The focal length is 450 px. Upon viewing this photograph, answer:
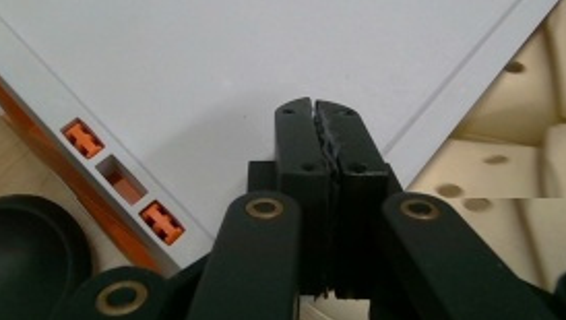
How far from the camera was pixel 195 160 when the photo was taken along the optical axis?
106 mm

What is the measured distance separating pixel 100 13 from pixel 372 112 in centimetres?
7.6

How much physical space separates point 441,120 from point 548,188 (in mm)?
79

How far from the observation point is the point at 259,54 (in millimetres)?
120

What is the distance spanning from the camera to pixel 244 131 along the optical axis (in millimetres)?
103

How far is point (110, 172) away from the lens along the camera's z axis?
4.04 inches

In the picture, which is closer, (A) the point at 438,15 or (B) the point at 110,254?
(A) the point at 438,15

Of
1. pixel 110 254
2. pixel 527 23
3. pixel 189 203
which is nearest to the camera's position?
pixel 189 203

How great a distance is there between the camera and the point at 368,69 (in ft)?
0.41

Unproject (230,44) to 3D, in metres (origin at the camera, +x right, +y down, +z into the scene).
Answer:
(-0.014, -0.031, 0.118)

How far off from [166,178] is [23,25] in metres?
0.05

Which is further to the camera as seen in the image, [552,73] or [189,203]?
[552,73]

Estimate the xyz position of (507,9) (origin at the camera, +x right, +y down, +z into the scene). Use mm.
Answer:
(73, -49, 145)

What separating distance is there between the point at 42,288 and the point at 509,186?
0.21 m

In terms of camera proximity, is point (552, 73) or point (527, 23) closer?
point (527, 23)

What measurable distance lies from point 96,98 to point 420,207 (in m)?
0.08

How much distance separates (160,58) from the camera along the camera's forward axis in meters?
0.11

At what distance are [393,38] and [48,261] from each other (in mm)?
192

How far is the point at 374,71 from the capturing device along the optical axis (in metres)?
0.13

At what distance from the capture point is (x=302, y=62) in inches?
4.80

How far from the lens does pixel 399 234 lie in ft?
0.23

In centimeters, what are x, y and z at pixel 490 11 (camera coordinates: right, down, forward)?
(6.7, -4.8, 14.4)

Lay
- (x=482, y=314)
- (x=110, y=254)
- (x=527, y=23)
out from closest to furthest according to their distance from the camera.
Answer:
(x=482, y=314)
(x=527, y=23)
(x=110, y=254)
